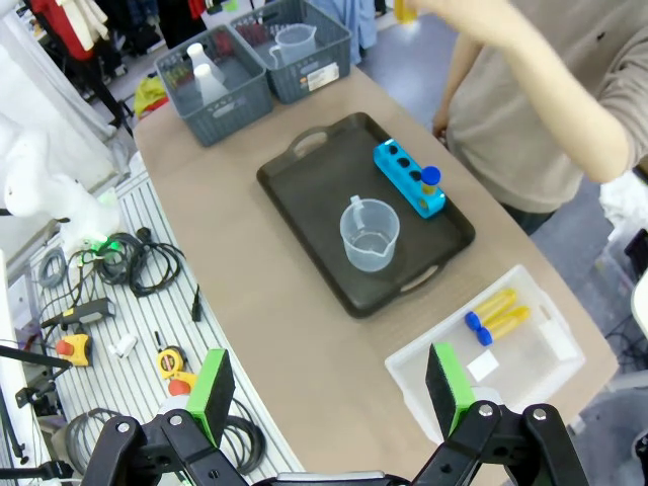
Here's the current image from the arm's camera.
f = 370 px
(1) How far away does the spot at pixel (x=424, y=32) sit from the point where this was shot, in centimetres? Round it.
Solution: 224
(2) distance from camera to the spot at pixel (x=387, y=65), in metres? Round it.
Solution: 2.12
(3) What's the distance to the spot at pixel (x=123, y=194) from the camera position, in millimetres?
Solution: 1011
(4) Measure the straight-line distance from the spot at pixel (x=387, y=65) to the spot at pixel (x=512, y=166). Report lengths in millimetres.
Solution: 1746
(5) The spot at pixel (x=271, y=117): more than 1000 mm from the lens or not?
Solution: Nope
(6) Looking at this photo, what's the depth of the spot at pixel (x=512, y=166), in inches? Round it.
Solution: 27
